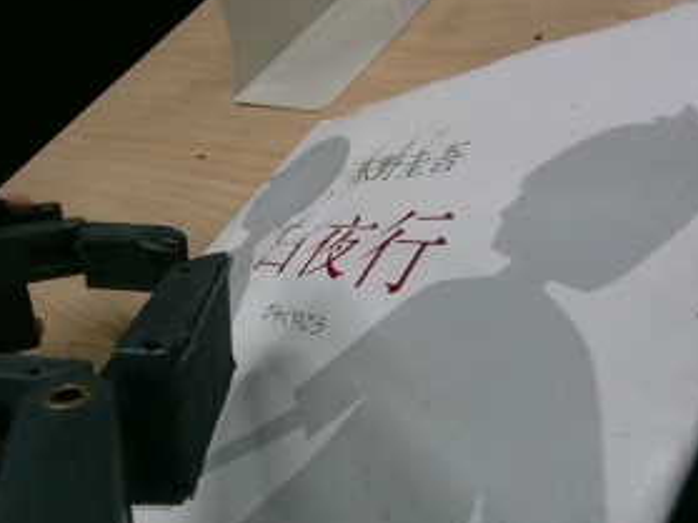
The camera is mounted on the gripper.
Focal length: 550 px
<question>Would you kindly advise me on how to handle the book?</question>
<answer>Please hold it gently by its edges so that the cover doesn't bend or crease.</answer>
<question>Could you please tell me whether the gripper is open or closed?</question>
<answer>Slightly open</answer>
<question>For the spot at pixel (634, 253) and the spot at pixel (559, 33), which is farther from the camera?</question>
<answer>spot at pixel (559, 33)</answer>
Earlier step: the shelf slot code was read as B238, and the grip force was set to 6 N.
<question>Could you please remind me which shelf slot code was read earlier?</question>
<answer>The shelf slot code read earlier was B238.</answer>
<question>Please compute the straight-line distance between the spot at (539, 309) and the spot at pixel (634, 501). Answer in centimeters. Just the number.</question>
<answer>3.0</answer>
<question>Of the spot at pixel (591, 11) and the spot at pixel (371, 424), which sits deeper in the scene?</question>
<answer>spot at pixel (591, 11)</answer>
<question>the depth at the spot at (539, 309), in centimeters? Just the number.</question>
<answer>8.3</answer>
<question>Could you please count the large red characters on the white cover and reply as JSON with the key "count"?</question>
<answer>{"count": 3}</answer>
